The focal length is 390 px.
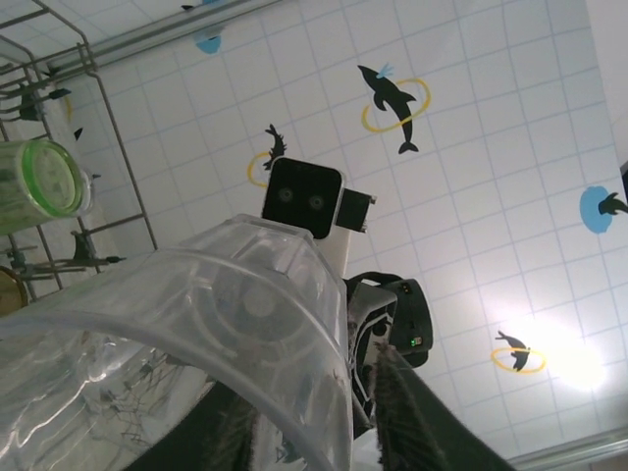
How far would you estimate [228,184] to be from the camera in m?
0.74

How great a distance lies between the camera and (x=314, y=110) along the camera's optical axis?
2.362 feet

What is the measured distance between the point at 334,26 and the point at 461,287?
21.78 inches

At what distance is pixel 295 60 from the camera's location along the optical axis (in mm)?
706

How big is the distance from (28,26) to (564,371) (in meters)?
1.14

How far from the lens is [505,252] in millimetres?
755

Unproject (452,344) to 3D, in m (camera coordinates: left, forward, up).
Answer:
(-0.286, 0.782, -0.219)

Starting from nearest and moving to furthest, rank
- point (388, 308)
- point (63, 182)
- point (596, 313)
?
point (388, 308) < point (63, 182) < point (596, 313)

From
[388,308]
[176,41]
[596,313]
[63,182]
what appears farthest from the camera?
[596,313]

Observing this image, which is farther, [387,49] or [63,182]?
[387,49]

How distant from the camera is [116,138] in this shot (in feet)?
2.39

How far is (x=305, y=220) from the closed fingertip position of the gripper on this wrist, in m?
0.13

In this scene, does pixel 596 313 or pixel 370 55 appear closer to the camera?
pixel 370 55

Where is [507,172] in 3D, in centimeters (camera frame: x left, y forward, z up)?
(-37.4, 73.3, 12.5)

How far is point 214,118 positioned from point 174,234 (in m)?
0.24

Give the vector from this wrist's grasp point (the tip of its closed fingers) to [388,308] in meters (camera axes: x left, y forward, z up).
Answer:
(-0.035, 0.092, -0.002)

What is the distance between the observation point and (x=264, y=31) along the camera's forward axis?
699mm

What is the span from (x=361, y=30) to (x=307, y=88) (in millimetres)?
142

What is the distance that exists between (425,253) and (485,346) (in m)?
0.23

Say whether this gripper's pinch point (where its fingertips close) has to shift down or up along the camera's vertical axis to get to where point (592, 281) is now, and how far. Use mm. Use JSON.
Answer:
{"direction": "down", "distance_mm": 54}

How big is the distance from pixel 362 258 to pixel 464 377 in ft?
1.09

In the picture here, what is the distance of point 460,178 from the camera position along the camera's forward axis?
0.74m

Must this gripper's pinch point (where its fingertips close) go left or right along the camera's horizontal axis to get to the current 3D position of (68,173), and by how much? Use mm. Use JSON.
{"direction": "left", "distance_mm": 200}

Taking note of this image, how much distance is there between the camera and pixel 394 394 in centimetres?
7.4

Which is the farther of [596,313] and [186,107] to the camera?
[596,313]

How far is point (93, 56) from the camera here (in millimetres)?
679

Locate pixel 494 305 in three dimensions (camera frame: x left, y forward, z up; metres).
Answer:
(-0.365, 0.770, -0.137)
